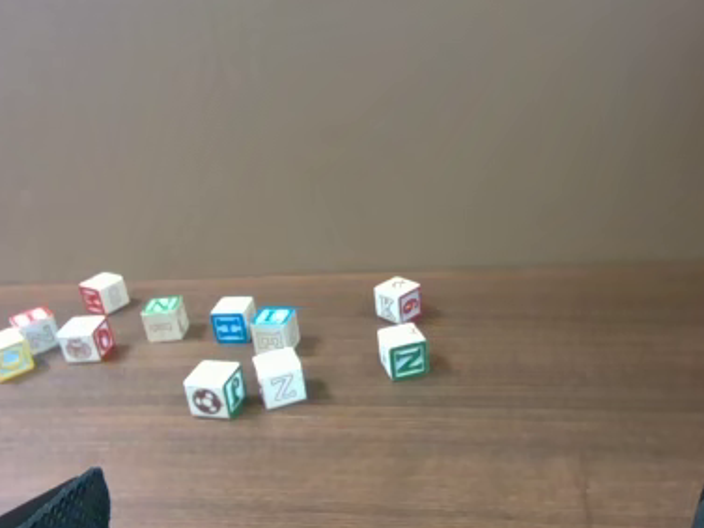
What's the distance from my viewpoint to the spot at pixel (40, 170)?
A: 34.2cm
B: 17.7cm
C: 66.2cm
C
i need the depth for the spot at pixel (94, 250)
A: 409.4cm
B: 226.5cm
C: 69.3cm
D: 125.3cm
C
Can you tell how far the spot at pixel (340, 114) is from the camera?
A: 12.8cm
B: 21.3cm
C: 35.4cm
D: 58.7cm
D
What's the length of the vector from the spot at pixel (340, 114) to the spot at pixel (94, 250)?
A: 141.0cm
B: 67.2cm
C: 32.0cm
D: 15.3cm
C
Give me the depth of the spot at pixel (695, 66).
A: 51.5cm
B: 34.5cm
A
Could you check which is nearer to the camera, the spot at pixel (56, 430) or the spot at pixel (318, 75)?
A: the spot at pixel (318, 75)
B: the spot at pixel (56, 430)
B
